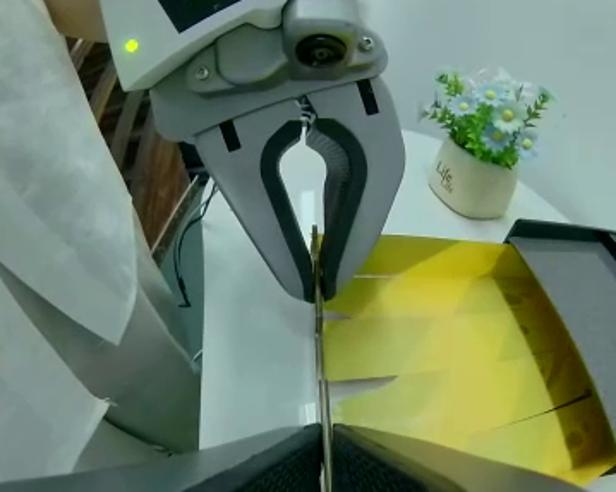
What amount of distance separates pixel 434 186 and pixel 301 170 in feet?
0.669

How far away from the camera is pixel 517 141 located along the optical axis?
23.1 centimetres

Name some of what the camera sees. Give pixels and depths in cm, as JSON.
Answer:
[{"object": "drawer", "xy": [469, 350], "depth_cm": 16.9}, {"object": "flower pot", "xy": [483, 153], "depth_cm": 25.8}]

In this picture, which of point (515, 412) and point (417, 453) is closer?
point (417, 453)

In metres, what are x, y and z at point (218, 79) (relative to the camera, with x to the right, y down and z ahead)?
(-0.041, -0.077, 0.112)

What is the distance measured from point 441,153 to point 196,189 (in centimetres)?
170.9

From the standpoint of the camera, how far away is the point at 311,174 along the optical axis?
16.03 inches

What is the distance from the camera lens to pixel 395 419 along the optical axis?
135 millimetres

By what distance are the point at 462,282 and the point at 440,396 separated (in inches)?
4.47

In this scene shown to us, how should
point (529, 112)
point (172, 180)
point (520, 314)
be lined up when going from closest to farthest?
point (520, 314), point (529, 112), point (172, 180)

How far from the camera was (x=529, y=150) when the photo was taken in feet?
0.752

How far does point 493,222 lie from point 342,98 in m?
0.297

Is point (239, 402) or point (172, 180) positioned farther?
point (172, 180)

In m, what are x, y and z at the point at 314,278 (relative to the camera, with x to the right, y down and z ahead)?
(0.004, 0.019, 0.156)

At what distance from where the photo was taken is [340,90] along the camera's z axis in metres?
0.123

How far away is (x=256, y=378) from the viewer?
170 mm

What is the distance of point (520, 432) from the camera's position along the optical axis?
115 mm

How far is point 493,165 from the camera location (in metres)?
0.262
